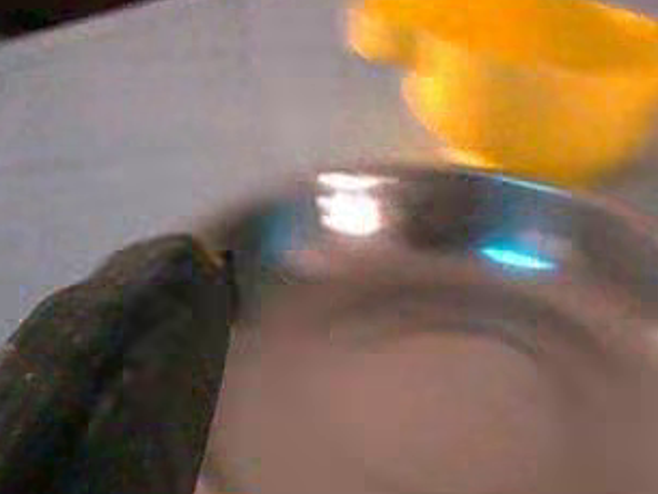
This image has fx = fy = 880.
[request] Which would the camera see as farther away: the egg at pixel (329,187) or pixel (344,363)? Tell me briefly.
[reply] I can't spot any egg.
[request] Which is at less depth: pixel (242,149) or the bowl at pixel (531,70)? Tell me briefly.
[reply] The bowl at pixel (531,70) is nearer the lens.
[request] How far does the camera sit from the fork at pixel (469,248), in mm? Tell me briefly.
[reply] I don't see any fork in this image.
